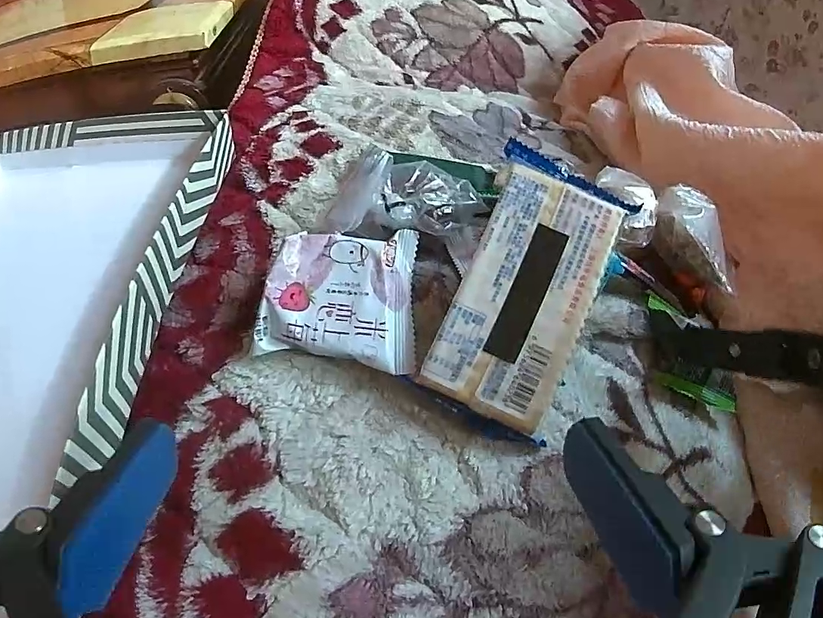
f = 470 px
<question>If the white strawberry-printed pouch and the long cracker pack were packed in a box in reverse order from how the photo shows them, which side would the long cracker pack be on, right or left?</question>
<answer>Left.</answer>
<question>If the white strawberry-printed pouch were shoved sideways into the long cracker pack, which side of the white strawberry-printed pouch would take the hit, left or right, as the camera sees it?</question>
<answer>Right.</answer>
